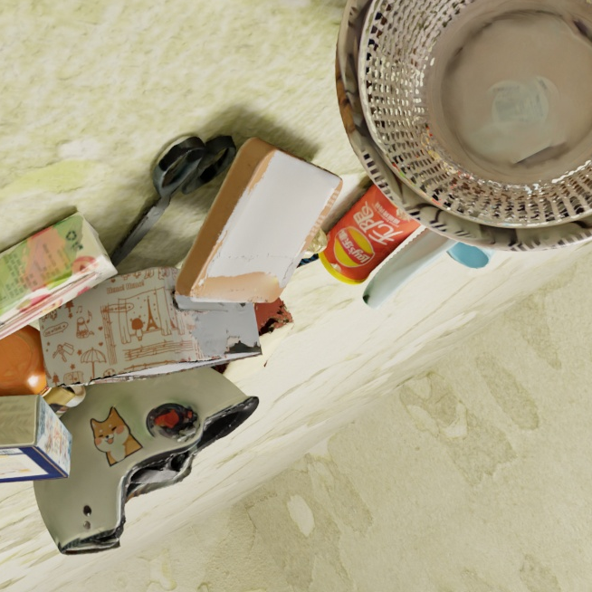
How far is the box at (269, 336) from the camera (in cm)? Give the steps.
Opposite edges: (283, 301), (231, 380)
Real span ≈ 11.7 cm
Span in the image = sqrt((283 - 231)^2 + (380 - 301)^2) = 95 px
Focal length ≈ 830 px
Depth = focal length * real span / span in the image = 830 * 11.7 / 95 = 102.2 cm
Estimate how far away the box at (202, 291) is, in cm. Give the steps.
Opposite edges: (70, 387), (325, 169)
Real span ≈ 28.2 cm
Span in the image = sqrt((325 - 70)^2 + (387 - 169)^2) = 335 px
Depth = focal length * real span / span in the image = 830 * 28.2 / 335 = 69.9 cm
